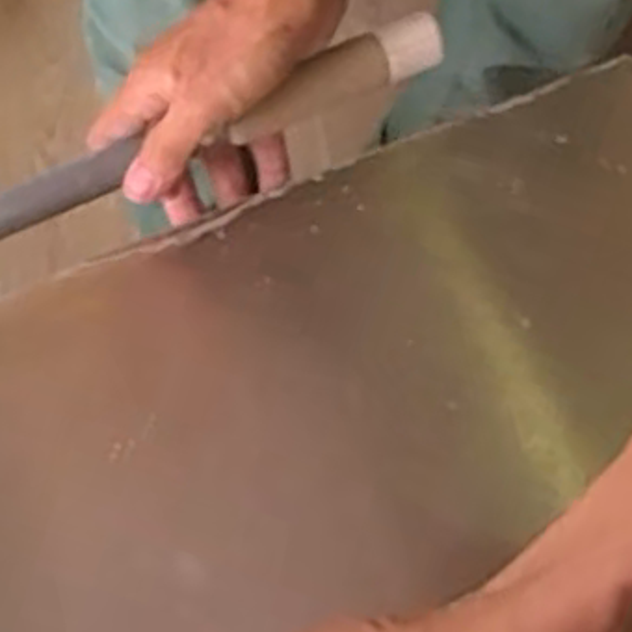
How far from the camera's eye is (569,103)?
599 mm

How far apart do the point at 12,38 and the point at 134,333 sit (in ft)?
2.67

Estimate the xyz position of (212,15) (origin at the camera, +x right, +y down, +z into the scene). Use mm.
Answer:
(-44, -125, 479)

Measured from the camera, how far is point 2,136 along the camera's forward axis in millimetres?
1171

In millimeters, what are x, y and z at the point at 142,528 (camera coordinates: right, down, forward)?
(-73, 89, 472)

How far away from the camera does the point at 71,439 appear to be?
1.600 feet

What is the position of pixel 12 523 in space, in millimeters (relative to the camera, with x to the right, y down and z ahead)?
(-128, 87, 468)

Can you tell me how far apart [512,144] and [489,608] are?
29.3 cm

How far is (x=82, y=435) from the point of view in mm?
489

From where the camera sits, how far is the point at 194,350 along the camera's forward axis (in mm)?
515

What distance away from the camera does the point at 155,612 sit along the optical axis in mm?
456

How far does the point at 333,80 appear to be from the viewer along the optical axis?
523 millimetres

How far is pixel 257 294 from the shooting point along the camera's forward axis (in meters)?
0.54

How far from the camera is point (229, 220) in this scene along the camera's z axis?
54.7 cm

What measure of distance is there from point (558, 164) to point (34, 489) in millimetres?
304
